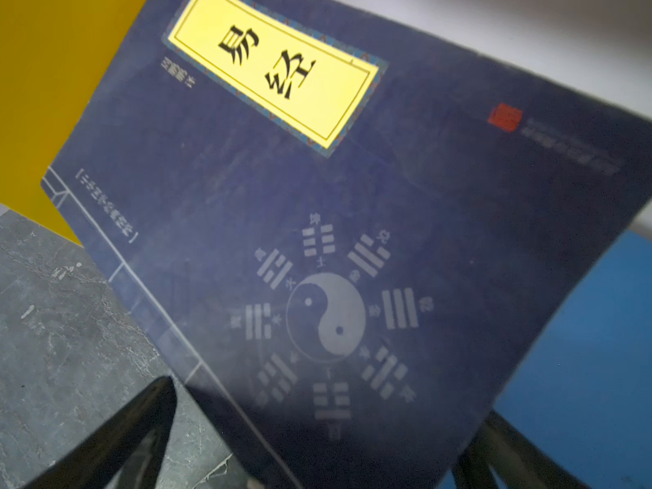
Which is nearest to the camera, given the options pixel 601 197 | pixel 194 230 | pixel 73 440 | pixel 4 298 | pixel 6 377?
pixel 601 197

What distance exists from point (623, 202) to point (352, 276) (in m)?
0.06

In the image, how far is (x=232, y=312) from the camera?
8.6 cm

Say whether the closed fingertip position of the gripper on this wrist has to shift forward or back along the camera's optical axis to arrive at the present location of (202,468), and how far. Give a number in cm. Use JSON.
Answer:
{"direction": "forward", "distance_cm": 14.2}

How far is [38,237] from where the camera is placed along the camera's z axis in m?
0.34

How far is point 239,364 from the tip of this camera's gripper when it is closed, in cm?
2.5

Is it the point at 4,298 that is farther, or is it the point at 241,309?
the point at 4,298

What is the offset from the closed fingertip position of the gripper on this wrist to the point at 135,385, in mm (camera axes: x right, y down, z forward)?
(-183, 85, 169)

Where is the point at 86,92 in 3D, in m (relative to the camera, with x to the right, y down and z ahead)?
(-0.112, -0.066, 0.117)

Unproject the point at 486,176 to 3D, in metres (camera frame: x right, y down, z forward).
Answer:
(0.042, -0.017, 0.076)

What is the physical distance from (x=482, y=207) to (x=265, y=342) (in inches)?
2.75

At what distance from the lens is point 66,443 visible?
0.806 ft

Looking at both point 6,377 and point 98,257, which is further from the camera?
point 6,377

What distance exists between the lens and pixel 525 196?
7.2cm

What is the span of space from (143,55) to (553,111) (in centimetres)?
15.2

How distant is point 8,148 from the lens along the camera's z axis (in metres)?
0.10

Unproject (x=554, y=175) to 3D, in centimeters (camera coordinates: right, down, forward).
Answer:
(5.5, -1.6, 7.1)

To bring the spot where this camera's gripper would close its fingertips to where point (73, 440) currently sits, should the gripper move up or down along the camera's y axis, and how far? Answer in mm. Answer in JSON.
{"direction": "down", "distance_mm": 127}

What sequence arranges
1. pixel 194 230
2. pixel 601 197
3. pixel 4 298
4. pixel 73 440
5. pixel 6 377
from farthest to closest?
pixel 4 298 → pixel 6 377 → pixel 73 440 → pixel 194 230 → pixel 601 197

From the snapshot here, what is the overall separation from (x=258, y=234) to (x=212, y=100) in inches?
2.28

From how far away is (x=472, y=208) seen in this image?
75 millimetres

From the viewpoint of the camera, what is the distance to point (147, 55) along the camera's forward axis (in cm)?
11.4

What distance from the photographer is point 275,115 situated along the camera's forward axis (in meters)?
0.10

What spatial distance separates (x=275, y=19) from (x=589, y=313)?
0.19m

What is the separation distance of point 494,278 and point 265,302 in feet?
0.20

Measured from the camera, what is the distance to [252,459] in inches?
3.07

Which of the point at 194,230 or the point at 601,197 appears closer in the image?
the point at 601,197
